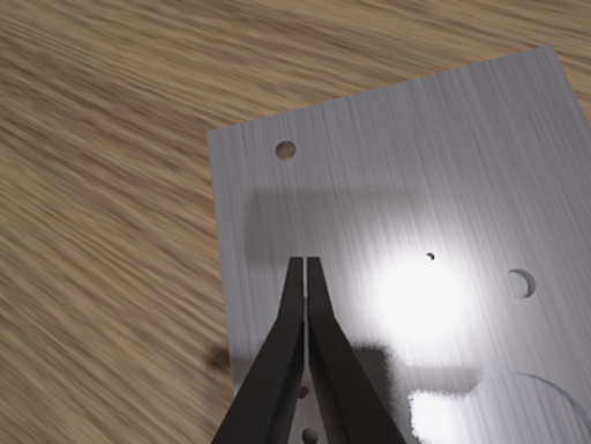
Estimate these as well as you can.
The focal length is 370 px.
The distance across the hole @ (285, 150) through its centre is 1.1 centimeters.
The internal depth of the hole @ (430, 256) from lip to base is 0.6 centimeters.
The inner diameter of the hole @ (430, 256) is 0.4 centimeters.
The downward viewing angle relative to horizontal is 71 deg.
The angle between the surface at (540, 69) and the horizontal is 0 deg.
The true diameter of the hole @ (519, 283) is 1.2 centimeters.
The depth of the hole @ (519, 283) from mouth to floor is 0.6 centimeters.
